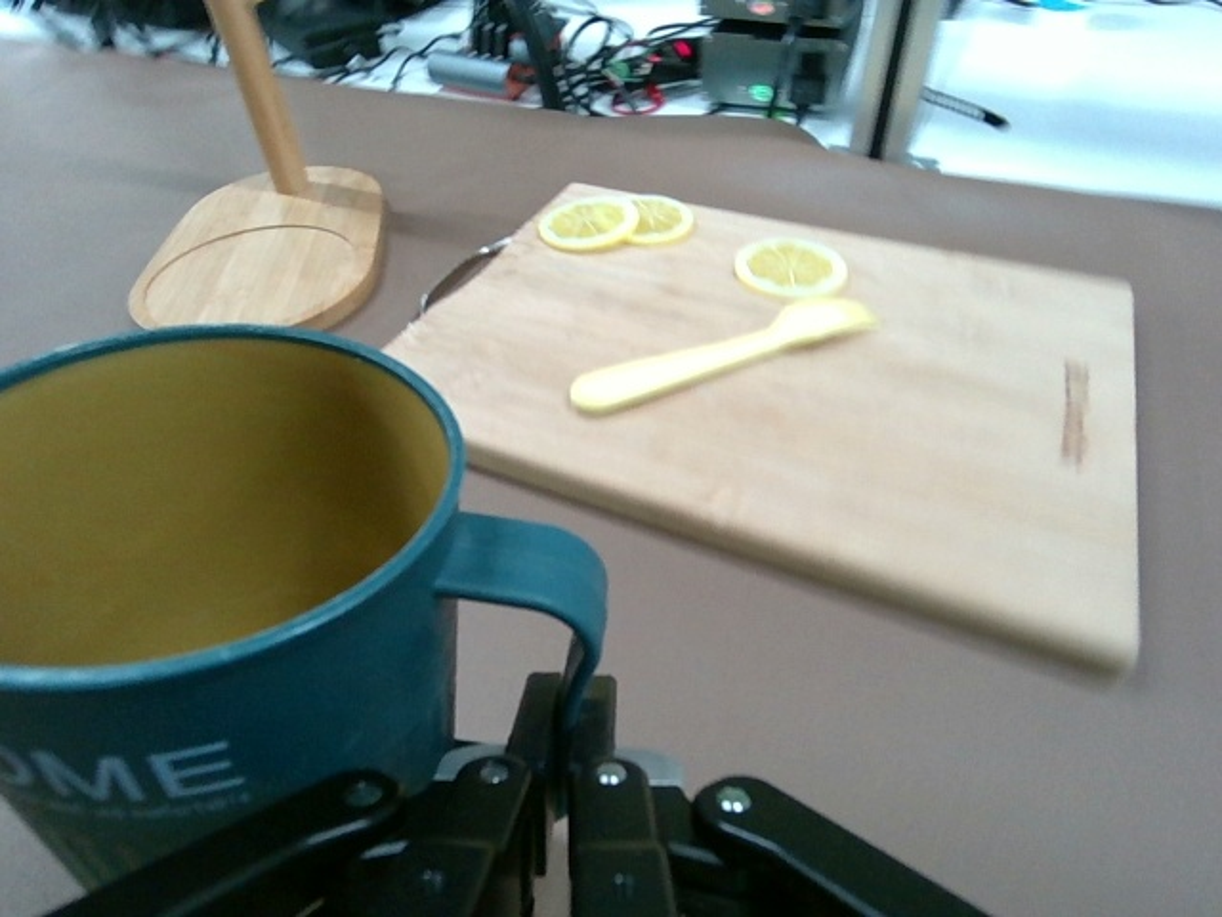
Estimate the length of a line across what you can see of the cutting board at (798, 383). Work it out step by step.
Actual span ≈ 32.1 cm
Endpoints: (466, 285), (1134, 482)
Span in pixels = √((1134 − 466)² + (482 − 285)²) = 696 px
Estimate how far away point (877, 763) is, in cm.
22.8
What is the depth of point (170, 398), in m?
0.13
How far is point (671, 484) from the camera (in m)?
0.29
